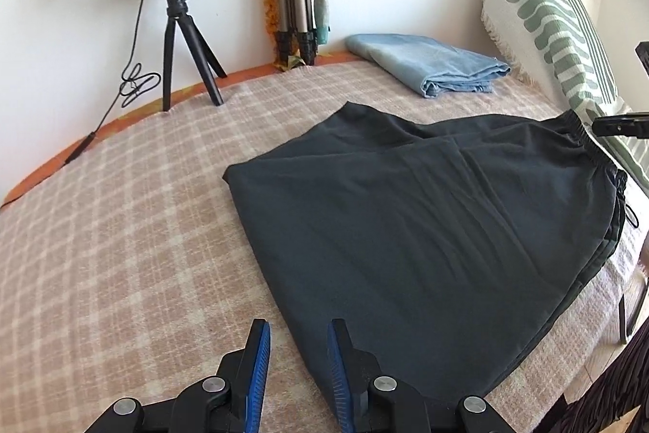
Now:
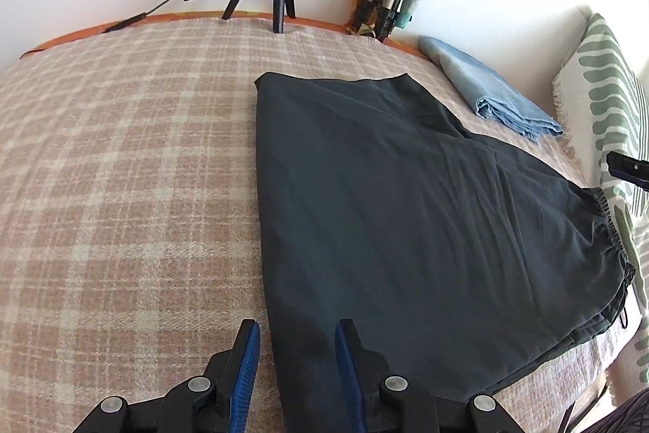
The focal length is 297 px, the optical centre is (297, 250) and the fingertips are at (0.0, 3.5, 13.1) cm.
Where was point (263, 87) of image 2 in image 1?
[231, 182]
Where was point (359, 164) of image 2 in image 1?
[339, 219]
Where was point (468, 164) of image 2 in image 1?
[434, 164]
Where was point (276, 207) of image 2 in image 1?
[289, 295]
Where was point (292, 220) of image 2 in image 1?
[308, 304]
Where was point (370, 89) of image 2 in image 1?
[322, 134]
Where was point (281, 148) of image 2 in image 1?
[271, 239]
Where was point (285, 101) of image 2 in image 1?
[254, 189]
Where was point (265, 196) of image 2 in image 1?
[276, 290]
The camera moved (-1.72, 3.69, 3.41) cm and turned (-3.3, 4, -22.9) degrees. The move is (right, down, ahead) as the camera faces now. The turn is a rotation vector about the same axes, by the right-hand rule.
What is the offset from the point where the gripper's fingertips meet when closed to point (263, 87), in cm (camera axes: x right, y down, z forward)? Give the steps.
Match in image 1: (231, 182)
Lens distortion: too large to triangulate
Depth ≈ 21.3 cm
Right of the camera ≈ -2.8 cm
Down from the camera ≈ -13.2 cm
Offset = (right, down, depth) − fingertips = (-2.8, -13.2, 21.3) − (0.0, 3.5, 13.1) = (-2.8, -16.7, 8.2) cm
Between the fingers? no
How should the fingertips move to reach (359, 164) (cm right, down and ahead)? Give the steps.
Match in image 1: (339, 219)
Lens distortion: too large to triangulate
Depth ≈ 20.3 cm
Right of the camera ≈ 4.4 cm
Down from the camera ≈ -6.1 cm
Offset = (right, down, depth) − fingertips = (4.4, -6.1, 20.3) − (0.0, 3.5, 13.1) = (4.4, -9.6, 7.2) cm
Between the fingers? no
